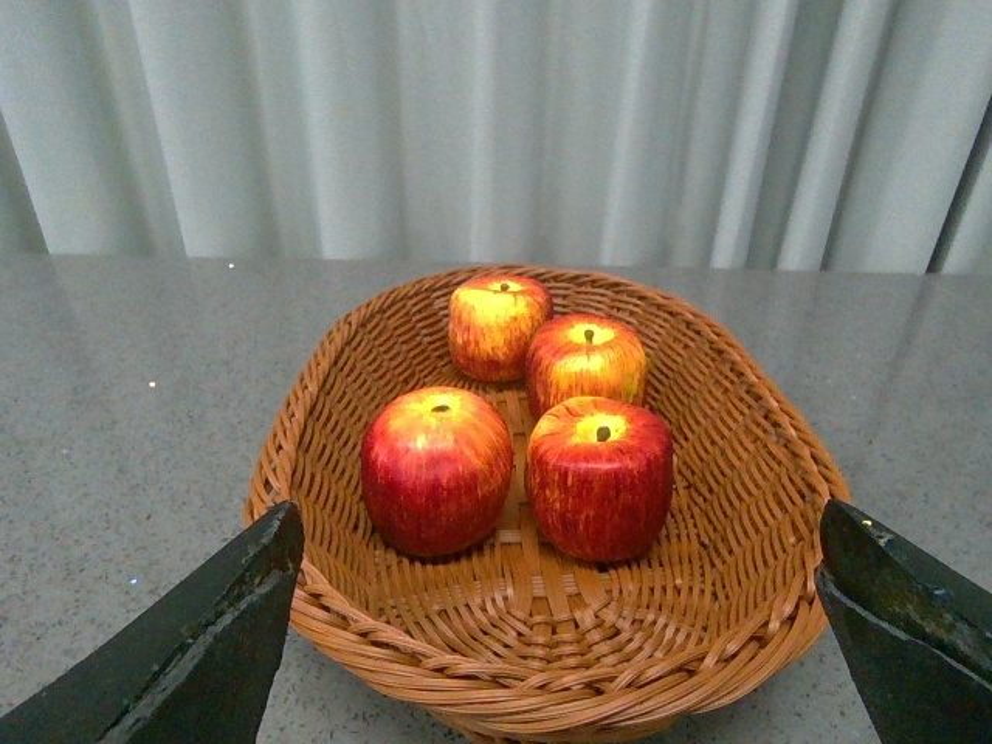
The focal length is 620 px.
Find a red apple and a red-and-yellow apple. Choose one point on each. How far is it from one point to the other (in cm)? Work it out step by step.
Red apple: at (498, 313), depth ≈ 37.8 cm
Red-and-yellow apple: at (580, 355), depth ≈ 32.3 cm
Difference across the image ≈ 5.1 cm
Depth difference = 37.8 - 32.3 = 5.5 cm
Straight-line distance = √(difference across the image² + depth difference²) = √(5.1² + 5.5²) = 7.5 cm
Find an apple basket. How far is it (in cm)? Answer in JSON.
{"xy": [521, 642], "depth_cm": 23.8}
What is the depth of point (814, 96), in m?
0.600
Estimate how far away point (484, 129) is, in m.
0.602
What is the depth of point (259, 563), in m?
0.083
